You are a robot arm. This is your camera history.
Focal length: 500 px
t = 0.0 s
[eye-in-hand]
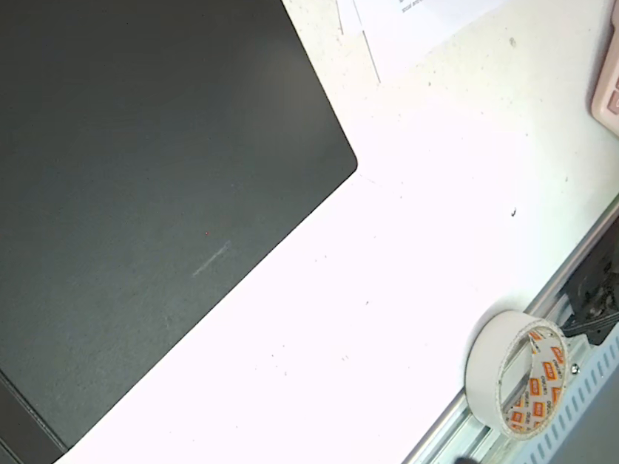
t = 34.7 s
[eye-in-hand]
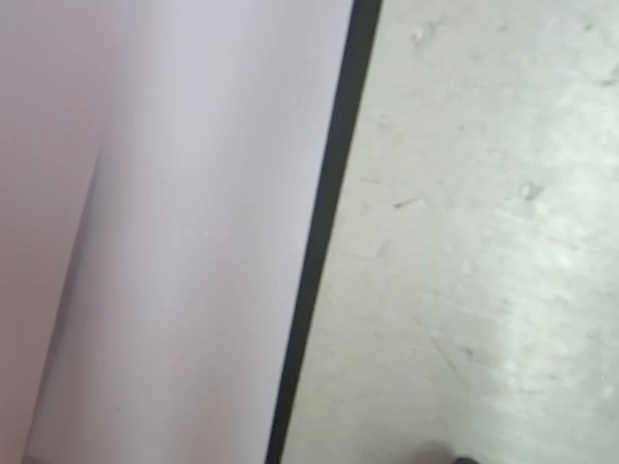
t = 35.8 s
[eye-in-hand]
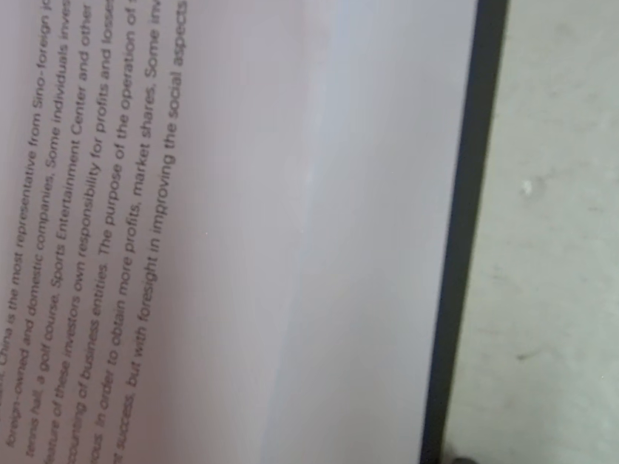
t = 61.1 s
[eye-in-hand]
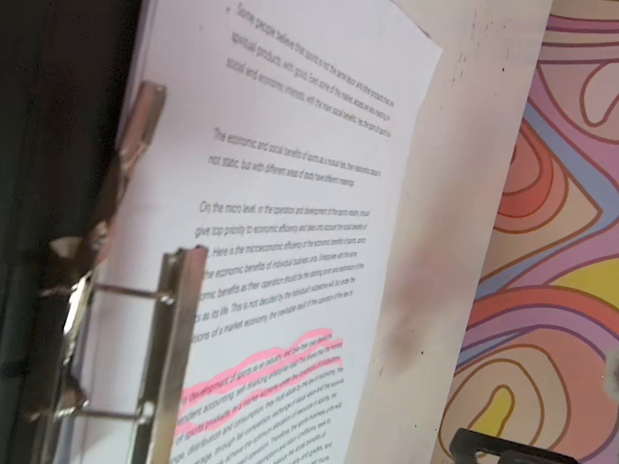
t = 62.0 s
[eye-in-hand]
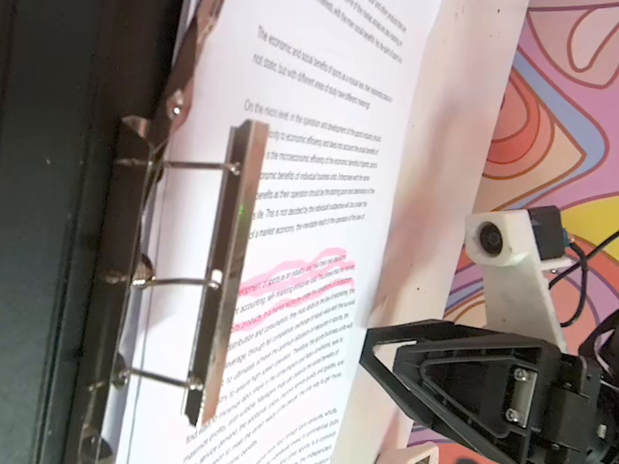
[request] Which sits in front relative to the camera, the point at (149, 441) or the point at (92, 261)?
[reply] The point at (92, 261)
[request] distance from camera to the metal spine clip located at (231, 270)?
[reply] Roughly 0.113 m
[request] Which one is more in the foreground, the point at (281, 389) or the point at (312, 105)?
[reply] The point at (312, 105)
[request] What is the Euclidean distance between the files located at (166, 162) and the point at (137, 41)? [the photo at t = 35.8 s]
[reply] Roughly 0.027 m
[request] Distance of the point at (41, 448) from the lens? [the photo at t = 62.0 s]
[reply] Roughly 0.104 m
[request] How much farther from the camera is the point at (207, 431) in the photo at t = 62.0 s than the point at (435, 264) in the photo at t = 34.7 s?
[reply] 0.077 m
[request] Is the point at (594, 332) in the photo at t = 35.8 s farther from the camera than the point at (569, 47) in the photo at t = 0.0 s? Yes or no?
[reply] No
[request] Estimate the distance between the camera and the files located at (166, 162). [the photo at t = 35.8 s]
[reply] Roughly 0.108 m
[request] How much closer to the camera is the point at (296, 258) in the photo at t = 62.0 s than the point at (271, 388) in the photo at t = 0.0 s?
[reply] 0.102 m
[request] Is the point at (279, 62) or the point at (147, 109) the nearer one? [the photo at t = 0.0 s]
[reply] The point at (147, 109)
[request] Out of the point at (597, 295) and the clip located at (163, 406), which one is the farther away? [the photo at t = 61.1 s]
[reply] The point at (597, 295)
